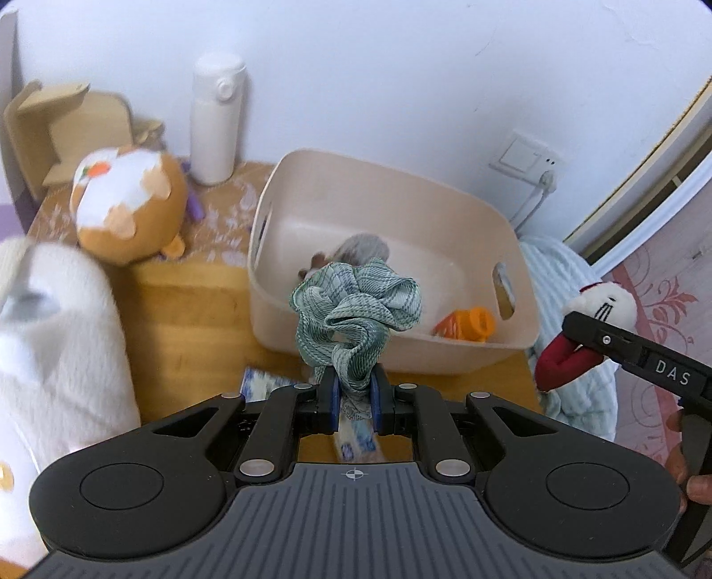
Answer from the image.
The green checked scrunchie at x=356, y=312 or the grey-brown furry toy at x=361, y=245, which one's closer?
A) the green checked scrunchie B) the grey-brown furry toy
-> A)
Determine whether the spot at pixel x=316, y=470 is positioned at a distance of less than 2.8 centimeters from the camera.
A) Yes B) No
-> B)
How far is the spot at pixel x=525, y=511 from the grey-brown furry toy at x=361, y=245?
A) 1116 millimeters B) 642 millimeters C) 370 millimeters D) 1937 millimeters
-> C)
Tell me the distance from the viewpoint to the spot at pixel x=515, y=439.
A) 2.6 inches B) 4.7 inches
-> A)
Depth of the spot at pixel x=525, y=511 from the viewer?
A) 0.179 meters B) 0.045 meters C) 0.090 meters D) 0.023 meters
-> B)
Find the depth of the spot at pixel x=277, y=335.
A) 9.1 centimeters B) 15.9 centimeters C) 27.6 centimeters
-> C)
